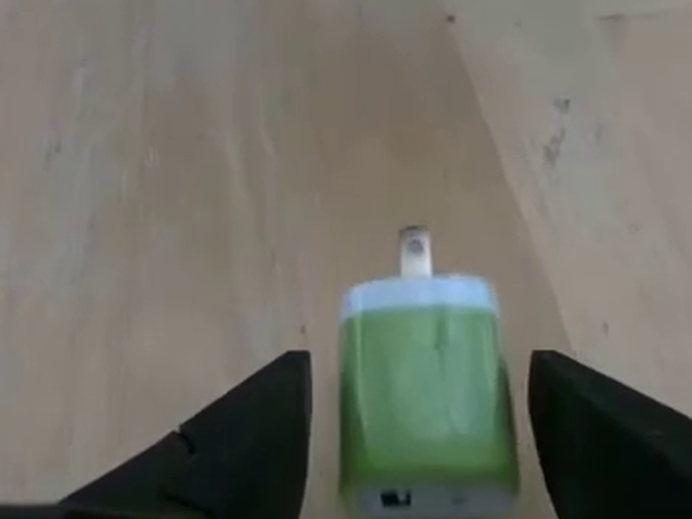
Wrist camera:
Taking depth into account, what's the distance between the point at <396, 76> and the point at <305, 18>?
1.7 inches

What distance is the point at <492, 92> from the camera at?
7.5 inches

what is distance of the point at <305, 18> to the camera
8.5 inches

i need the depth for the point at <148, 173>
6.9 inches

